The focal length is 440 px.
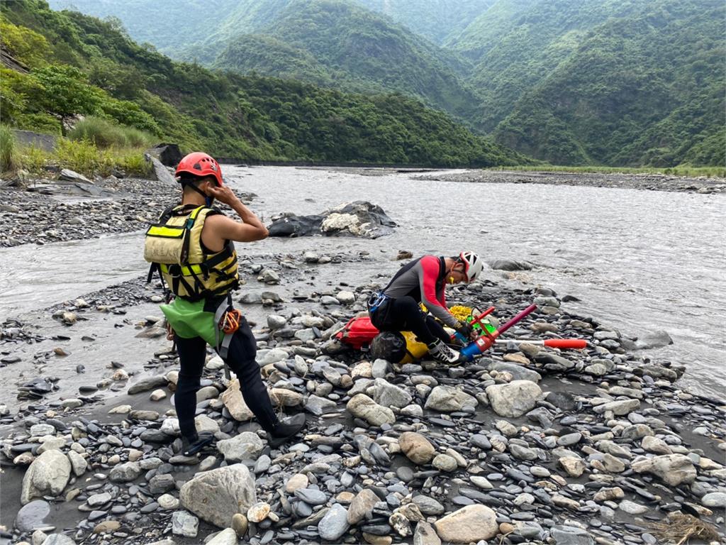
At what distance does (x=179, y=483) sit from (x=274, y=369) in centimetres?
209

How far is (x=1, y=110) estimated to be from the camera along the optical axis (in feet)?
92.8

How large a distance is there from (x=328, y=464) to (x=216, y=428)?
1.40 m

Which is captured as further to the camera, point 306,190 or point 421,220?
point 306,190

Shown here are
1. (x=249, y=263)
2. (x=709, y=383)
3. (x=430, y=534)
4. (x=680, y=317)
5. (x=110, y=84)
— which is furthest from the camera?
(x=110, y=84)

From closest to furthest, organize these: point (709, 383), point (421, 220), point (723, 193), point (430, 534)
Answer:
point (430, 534) < point (709, 383) < point (421, 220) < point (723, 193)

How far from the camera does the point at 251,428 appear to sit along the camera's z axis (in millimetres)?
4773

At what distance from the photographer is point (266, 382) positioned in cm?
573

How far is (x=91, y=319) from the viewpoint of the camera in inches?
326

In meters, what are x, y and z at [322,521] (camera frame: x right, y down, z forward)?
(-0.31, 1.91, 3.40)

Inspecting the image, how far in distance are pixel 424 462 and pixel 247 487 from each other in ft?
5.28

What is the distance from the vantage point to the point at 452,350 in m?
6.35

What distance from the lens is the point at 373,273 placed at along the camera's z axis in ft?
41.3

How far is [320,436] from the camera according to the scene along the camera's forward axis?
15.1 ft

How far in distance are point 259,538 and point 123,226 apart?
1613 centimetres

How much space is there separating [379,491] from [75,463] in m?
2.79

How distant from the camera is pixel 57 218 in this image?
1577cm

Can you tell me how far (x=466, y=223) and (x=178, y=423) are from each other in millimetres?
19411

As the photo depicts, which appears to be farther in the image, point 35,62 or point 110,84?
point 110,84

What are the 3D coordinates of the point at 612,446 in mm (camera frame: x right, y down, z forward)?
(2530, 1755, 4492)

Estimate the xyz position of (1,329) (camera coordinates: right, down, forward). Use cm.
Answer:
(-606, 96, 745)

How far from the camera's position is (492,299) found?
1011cm

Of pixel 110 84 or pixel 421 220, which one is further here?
pixel 110 84
